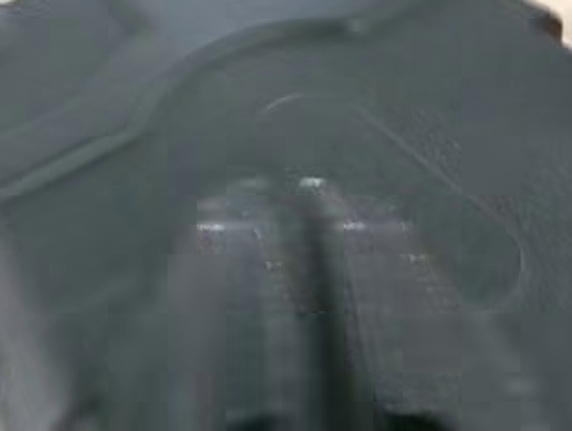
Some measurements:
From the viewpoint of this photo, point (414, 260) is eight centimetres away.
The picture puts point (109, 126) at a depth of seventeen centimetres.
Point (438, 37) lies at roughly nineteen centimetres from the camera.
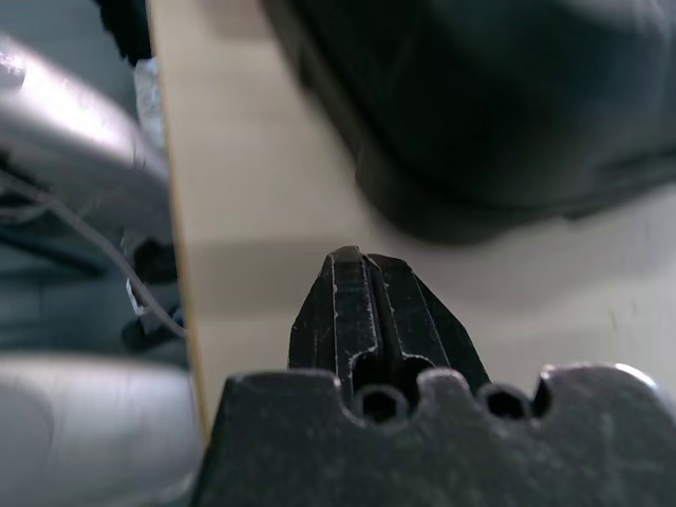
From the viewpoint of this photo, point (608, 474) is four centimetres away.
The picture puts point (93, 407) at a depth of twenty-five centimetres.
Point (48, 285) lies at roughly seventy-six centimetres from the camera.
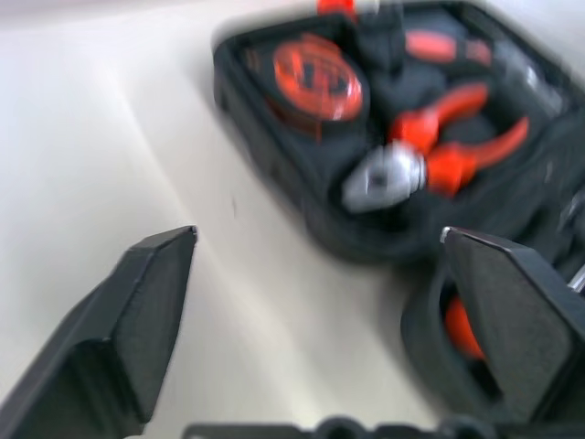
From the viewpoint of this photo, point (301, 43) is twenty-one centimetres away.
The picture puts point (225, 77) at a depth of nineteen centimetres.
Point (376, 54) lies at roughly twenty-two centimetres from the camera.
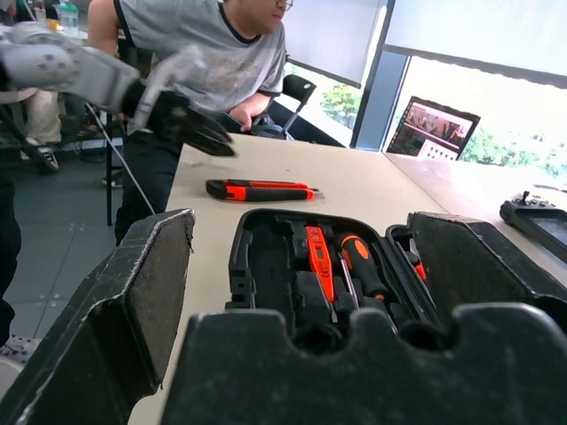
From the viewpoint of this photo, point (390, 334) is five centimetres away.
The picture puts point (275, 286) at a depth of thirty centimetres.
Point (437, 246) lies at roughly nine centimetres from the camera.
